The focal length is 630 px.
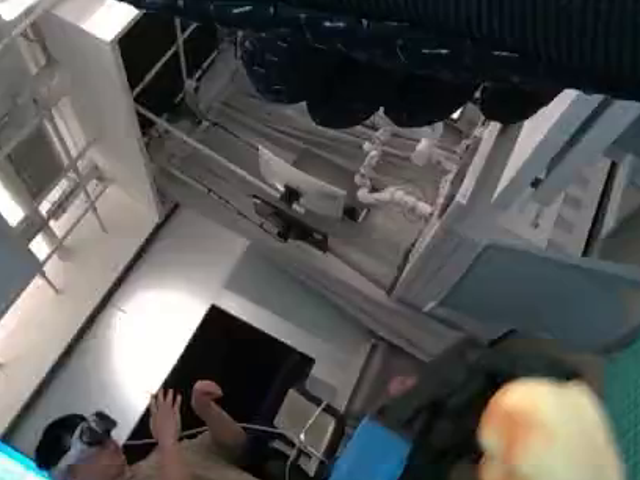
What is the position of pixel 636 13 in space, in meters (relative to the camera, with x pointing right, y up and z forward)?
(0.034, 0.024, 0.064)

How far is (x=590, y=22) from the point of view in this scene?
6.7 centimetres

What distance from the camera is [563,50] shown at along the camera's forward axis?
0.070 meters

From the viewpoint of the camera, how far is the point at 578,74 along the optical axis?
0.072 m

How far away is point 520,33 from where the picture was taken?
0.071 meters

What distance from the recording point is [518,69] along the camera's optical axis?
75mm

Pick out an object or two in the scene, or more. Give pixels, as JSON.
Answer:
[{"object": "roll", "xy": [551, 455]}]

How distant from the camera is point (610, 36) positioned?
6.7cm

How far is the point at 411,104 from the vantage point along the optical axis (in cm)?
13.1

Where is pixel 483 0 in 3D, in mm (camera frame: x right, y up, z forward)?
(19, 28, 70)

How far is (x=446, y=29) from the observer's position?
7.4cm
